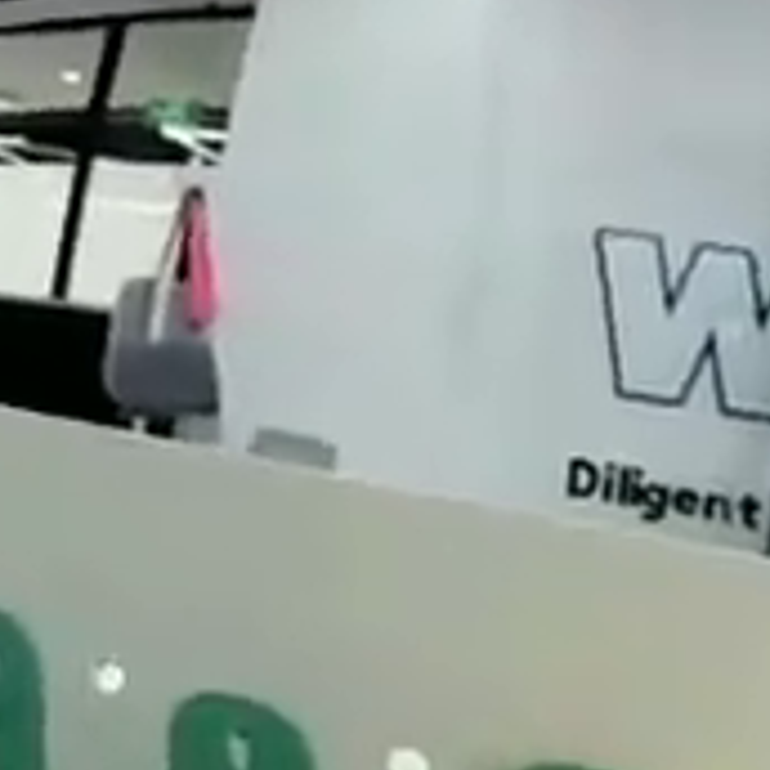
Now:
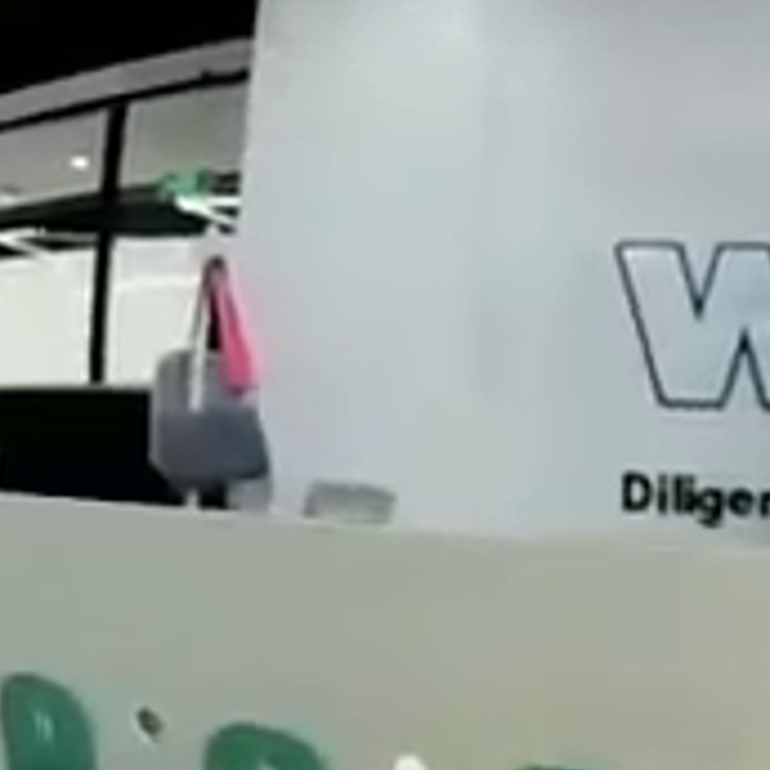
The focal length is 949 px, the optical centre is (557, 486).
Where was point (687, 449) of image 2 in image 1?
[639, 442]
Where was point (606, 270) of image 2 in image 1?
[583, 254]
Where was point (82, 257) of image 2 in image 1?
[61, 172]
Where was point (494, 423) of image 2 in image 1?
[450, 391]
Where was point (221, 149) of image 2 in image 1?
[214, 82]
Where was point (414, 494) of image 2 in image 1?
[354, 450]
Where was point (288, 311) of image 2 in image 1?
[262, 252]
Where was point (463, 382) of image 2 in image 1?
[424, 347]
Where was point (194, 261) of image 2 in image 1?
[173, 190]
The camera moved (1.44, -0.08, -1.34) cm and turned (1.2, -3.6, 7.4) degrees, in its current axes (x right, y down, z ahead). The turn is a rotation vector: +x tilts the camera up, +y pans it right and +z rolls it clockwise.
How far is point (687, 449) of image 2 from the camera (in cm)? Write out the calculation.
Same point in image 1: (639, 442)
Lens distortion: small
With the camera's turn undone = (639, 442) rotated by (-1.2, 3.6, -7.4) degrees = (694, 447)
Shift in x = 694 - 687 = 7 px, too small to triangulate
Estimated depth ~ 255.1 cm
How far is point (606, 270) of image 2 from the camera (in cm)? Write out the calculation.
Same point in image 1: (583, 254)
Lens distortion: small
With the camera's turn undone = (583, 254) rotated by (-1.2, 3.6, -7.4) degrees = (614, 269)
Shift in x = 614 - 606 = 8 px, too small to triangulate
Estimated depth ~ 254.9 cm
